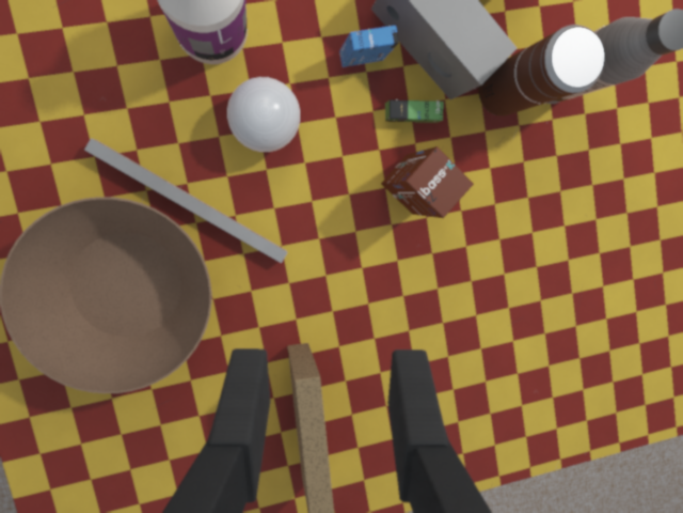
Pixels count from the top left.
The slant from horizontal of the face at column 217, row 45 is 90°.
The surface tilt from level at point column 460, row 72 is 90°.
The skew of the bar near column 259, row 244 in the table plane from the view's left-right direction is 31°.
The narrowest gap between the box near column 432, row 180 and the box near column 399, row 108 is 0.033 m.
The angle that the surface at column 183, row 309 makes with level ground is 53°.
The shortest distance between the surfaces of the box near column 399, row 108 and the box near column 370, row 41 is 0.042 m.
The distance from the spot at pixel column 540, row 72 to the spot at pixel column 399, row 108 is 0.137 m.
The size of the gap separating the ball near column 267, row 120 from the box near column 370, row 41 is 0.062 m.
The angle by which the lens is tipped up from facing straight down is 12°.
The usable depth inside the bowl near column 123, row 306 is 0.061 m.
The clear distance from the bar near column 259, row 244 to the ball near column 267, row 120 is 0.068 m.
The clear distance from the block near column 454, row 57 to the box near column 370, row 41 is 0.017 m.
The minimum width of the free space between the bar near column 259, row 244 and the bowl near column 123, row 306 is 0.027 m.
